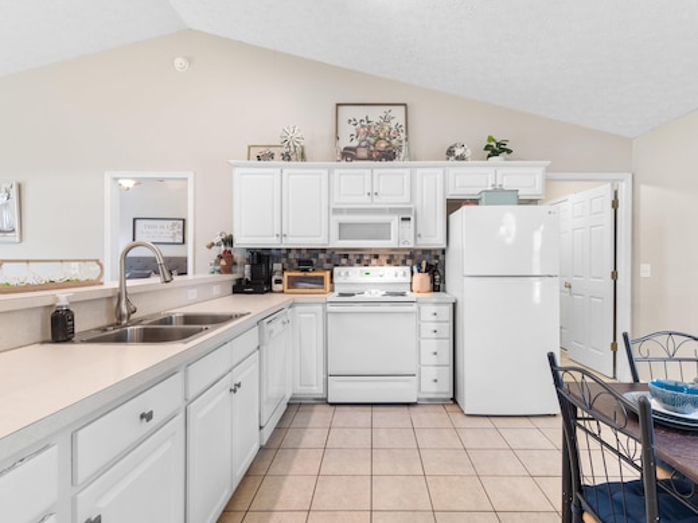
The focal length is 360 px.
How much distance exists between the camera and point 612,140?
136 inches

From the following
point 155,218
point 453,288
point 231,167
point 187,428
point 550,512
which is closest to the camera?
point 187,428

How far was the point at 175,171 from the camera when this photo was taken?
12.6 ft

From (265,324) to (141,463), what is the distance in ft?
4.05

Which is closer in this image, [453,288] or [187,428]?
[187,428]

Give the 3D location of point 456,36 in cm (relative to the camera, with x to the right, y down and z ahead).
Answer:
(83, -172, 273)

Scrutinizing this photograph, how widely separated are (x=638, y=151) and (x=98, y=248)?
214 inches

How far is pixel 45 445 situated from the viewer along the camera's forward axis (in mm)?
805

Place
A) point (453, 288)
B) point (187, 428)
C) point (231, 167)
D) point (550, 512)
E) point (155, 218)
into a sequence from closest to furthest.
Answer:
point (187, 428) < point (550, 512) < point (453, 288) < point (231, 167) < point (155, 218)

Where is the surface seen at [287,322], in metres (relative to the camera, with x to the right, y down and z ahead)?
(-0.47, 0.47, 2.88)

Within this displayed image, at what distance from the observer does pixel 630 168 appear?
11.3ft

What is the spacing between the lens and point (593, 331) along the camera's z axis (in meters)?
3.61

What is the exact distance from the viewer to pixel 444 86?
3.50 metres

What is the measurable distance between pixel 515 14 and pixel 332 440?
3114 mm

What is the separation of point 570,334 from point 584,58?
2.86 metres

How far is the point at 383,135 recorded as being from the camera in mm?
3531

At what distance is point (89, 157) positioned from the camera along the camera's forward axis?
3885mm

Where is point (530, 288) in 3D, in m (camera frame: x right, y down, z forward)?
(1.42, 0.21, 2.75)

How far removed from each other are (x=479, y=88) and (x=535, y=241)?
5.29ft

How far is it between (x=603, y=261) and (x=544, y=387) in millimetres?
1581

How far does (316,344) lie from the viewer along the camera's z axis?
309 cm

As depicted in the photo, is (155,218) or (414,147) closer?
(414,147)

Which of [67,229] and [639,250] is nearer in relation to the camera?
[639,250]
